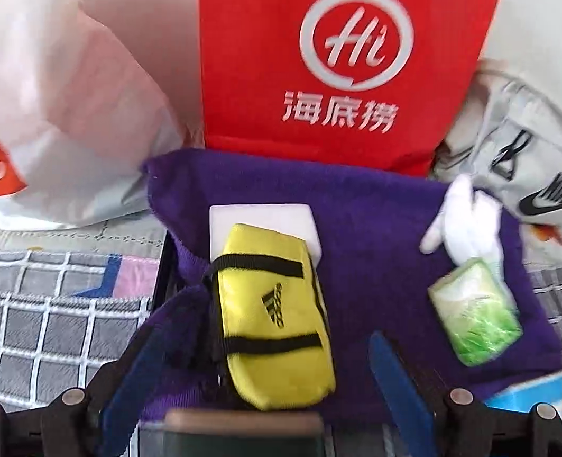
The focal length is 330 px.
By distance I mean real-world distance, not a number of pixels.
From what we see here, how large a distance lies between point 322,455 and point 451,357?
0.152 m

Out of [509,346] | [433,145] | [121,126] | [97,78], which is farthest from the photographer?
[433,145]

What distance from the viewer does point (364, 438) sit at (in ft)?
0.599

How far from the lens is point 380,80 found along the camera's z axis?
0.231 meters

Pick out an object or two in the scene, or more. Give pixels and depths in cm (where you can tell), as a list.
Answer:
- white foam block [262, 221]
- white plastic bag [8, 62]
- purple terry towel [378, 236]: 28.8 cm

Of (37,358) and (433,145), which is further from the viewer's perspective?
(433,145)

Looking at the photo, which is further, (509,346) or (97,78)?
(509,346)

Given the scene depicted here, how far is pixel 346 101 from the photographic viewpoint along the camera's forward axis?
9.73 inches

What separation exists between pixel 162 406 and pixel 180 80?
28.1cm

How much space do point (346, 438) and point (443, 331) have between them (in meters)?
0.121

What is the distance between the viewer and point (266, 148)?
0.934 feet

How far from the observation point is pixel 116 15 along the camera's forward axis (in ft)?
0.817

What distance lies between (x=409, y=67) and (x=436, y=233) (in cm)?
15.2

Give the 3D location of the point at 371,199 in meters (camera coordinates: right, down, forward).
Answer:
(0.087, -0.028, 0.303)

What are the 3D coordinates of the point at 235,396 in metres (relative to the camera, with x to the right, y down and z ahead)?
(-0.022, 0.082, 0.144)

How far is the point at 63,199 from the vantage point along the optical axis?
0.207 m

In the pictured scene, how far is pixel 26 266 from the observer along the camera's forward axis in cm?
21.8

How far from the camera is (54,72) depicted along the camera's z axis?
131 mm
